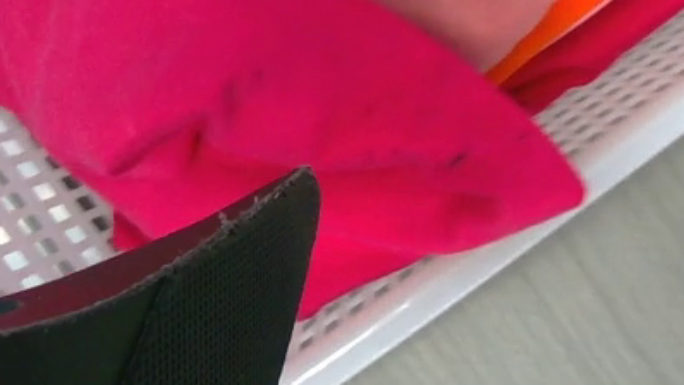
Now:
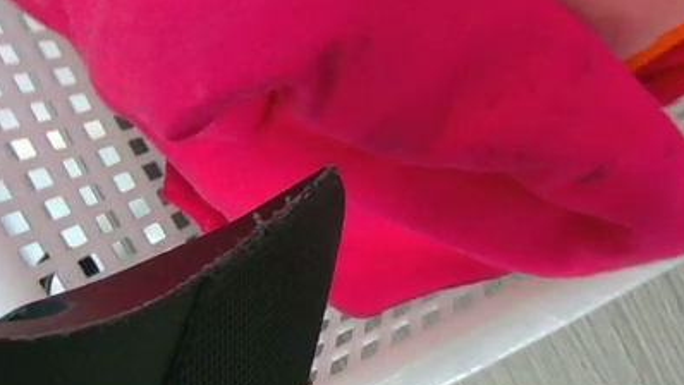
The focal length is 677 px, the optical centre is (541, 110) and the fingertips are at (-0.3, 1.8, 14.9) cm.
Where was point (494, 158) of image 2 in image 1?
[374, 157]
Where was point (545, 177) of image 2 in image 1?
[421, 167]
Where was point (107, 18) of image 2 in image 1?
[47, 85]
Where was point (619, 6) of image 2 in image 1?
[471, 26]
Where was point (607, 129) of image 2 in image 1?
[471, 124]
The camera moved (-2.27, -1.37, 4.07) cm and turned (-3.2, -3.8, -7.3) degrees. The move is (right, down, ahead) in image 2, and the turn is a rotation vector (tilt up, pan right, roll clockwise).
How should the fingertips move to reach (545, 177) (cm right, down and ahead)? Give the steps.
Match in image 1: (421, 167)
Lens distortion: small
Corrected for the turn = (421, 167) rotated by (3.2, 3.8, 7.3) degrees = (463, 116)
Disparity in x = 463 - 545 = -82 px
Pixels from centre = 463 - 541 = -78 px
Depth = (focal length · move right - pixels from centre · move ahead) / disparity = (677 · (-2.27) - (-78) · 4.07) / (-82) = (-1536.79 - (-317.46)) / (-82) = -1219.33 / (-82) = 14.9 cm
Right of the camera = (x - centre x) · depth / focal length = (545 - 541) · 14.9 / 677 = 0.1 cm
Down from the camera = (y - centre y) · depth / focal length = (177 - 110) · 14.9 / 677 = 1.5 cm
Offset = (right, down, depth) - fingertips = (0.1, 1.5, 14.9) - (-0.3, 1.8, 14.9) = (0.4, -0.3, 0.0) cm
Between the fingers? yes
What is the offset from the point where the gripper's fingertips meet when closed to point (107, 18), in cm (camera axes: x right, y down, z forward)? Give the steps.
Match in image 1: (47, 85)
Lens distortion: small
Corrected for the turn = (47, 85) rotated by (3.2, 3.8, 7.3) degrees = (119, -8)
Disparity in y = -8 - 18 = -26 px
Pixels from centre = -8 - 110 = -118 px
Depth = (focal length · move down - pixels from centre · move ahead) / disparity = (677 · (-1.37) - (-118) · 4.07) / (-26) = (-927.49 - (-480.26)) / (-26) = -447.23 / (-26) = 17.2 cm
Right of the camera ≈ -11.2 cm
Down from the camera ≈ -2.4 cm
Offset = (right, down, depth) - fingertips = (-11.2, -2.4, 17.2) - (-0.3, 1.8, 14.9) = (-10.9, -4.2, 2.3) cm
Between the fingers? no
